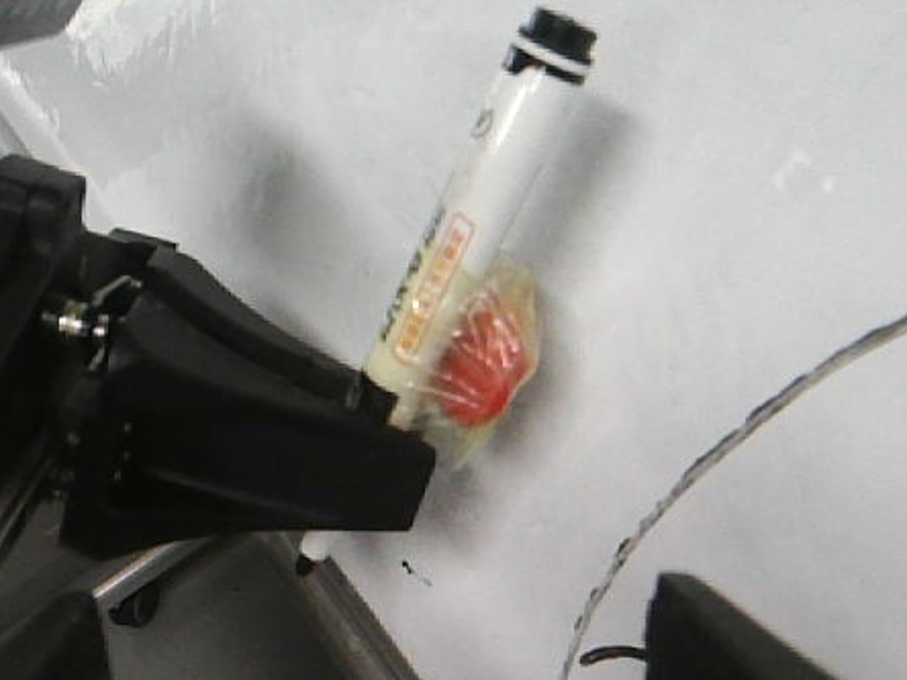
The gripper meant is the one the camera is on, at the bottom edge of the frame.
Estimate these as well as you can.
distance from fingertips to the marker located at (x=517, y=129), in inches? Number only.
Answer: 4.9
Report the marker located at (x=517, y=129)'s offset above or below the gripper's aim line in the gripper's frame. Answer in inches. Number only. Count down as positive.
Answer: -1.9
